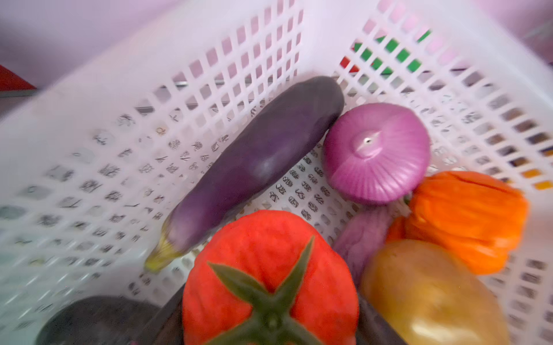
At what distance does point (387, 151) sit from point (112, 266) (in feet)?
0.66

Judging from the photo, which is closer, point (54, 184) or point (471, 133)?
point (54, 184)

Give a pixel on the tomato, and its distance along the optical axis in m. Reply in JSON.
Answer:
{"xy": [268, 269], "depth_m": 0.073}

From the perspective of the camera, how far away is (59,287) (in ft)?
0.37

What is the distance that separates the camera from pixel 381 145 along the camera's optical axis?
0.409 feet

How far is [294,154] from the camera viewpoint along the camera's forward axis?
0.453 ft

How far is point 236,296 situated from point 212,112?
0.343 ft

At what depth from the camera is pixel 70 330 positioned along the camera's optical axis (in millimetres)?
107

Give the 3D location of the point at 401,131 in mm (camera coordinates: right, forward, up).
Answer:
(86, 125, 29)

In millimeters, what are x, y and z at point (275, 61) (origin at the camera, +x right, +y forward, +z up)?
(5, 141, 81)

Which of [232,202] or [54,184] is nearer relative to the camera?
[54,184]

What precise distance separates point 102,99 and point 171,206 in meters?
0.08

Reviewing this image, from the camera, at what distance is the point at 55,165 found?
79 mm

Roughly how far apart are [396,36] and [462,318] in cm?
15.4

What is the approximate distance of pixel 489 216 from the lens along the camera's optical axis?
0.353 feet

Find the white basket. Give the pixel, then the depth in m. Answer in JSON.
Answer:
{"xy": [120, 155], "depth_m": 0.100}

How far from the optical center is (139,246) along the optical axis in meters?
0.14

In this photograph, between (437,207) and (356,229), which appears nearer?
(437,207)

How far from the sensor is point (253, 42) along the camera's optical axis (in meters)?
0.12
